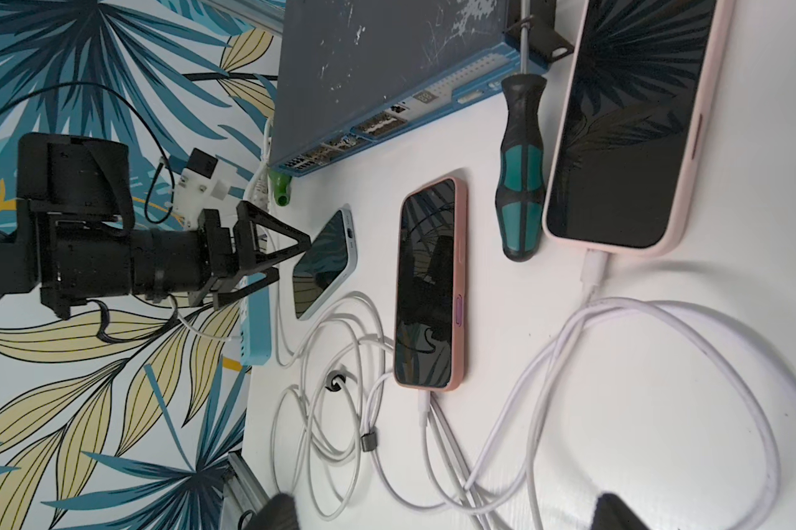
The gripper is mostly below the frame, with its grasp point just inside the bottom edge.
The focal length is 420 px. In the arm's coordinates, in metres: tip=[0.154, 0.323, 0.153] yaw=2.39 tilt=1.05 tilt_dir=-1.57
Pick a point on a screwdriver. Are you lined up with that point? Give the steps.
Screwdriver: pixel (520, 195)
Spot straight below the gripper: (691, 450)
Gap right in the picture ≈ -0.066 m
Gap up in the picture ≈ 0.125 m
Picture right, in the arm's axes = (cos(yaw), sin(yaw)) = (cos(2.39), sin(2.39)) = (-0.731, 0.683)
Picture up, in the arm's axes = (-sin(yaw), cos(yaw)) = (-0.683, -0.731)
Move = gap right × picture right + gap up × picture up = -0.066 × (-0.731, 0.683) + 0.125 × (-0.683, -0.731) = (-0.037, -0.136) m
Target = tip + move = (0.154, 0.323) + (-0.037, -0.136) = (0.117, 0.187) m
Length of the move = √((-0.037)² + (-0.136)²) = 0.141 m
Lined up (within 0.02 m)? 0.141 ≥ 0.02, so no
